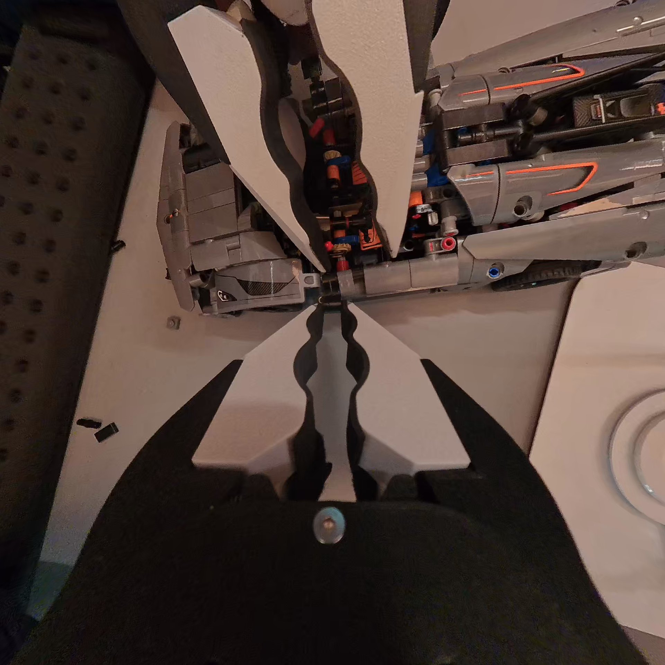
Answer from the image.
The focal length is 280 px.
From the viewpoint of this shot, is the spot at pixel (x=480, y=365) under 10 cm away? nope
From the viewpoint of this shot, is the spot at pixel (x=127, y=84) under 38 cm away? yep
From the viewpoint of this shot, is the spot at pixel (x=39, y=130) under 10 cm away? nope
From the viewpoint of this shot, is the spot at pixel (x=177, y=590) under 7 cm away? yep
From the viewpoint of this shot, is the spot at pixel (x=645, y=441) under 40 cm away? yep
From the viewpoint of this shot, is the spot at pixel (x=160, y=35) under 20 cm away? yep
